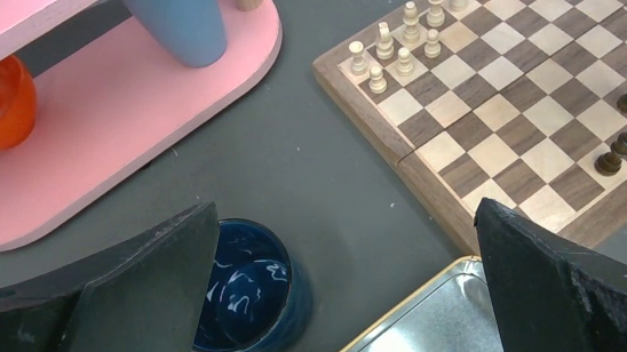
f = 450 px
<question>Camera view: the checked wooden chessboard at (505, 119) left or right of the gripper?
A: left
B: right</question>
<answer>B</answer>
<question>The small dark brown wooden chessman at (606, 165): how far in front of the fingers, along the direction the hand points?
A: 0.230 m
B: 0.133 m
C: 0.399 m
D: 0.077 m</question>
<answer>B</answer>
<question>Is the target, the small dark brown wooden chessman at (606, 165), left or right of where the fingers are?
A: right
B: left</question>
<answer>A</answer>
<question>Estimate how far from the lens the checked wooden chessboard at (505, 119) is.
A: 0.382 m
B: 0.193 m</question>
<answer>A</answer>
